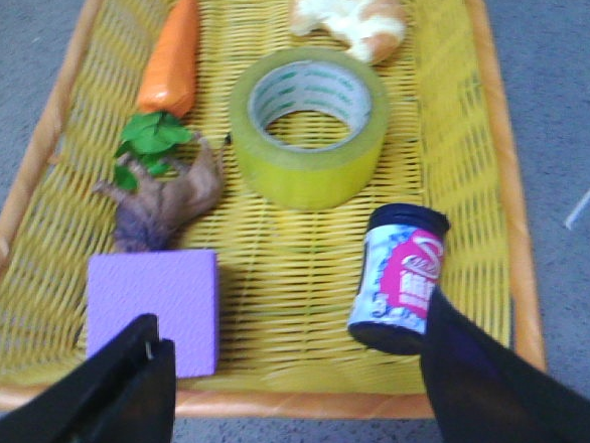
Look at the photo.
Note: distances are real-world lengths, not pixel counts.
- line length pixel (253, 40) to pixel (96, 377): 39.6 cm
- range pixel (285, 225) to pixel (197, 408): 14.9 cm
- how much farther pixel (84, 174) is than pixel (528, 239): 6.3 cm
- pixel (447, 411) to pixel (84, 174) straight line: 29.7 cm
- depth reading for pixel (285, 225): 34.5 cm
- distance camera to pixel (447, 411): 10.2 cm
- farther item, pixel (253, 40) vs pixel (96, 377): Pixel (253, 40)
- pixel (197, 408) z distance from camera: 22.7 cm
